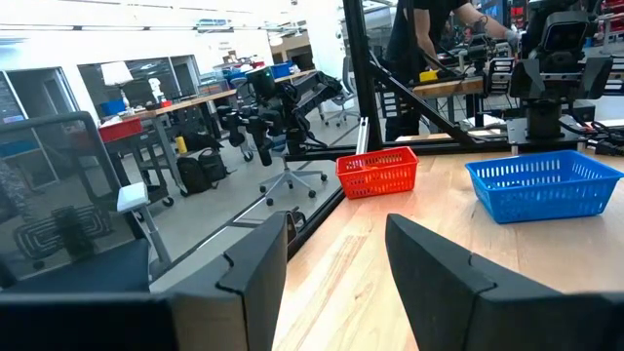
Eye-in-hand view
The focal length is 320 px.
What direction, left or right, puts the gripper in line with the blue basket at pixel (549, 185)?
The answer is right.

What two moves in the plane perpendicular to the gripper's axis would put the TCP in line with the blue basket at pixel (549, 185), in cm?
Move 28.5 cm to the right and 9.6 cm down.

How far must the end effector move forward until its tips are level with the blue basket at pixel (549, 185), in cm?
Still 26.4 cm.

